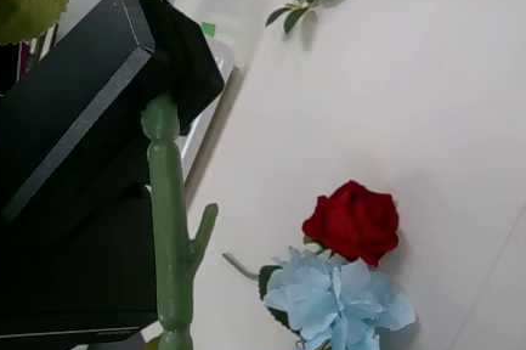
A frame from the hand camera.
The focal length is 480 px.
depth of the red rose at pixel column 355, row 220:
17 in
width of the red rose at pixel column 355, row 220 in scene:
3 in
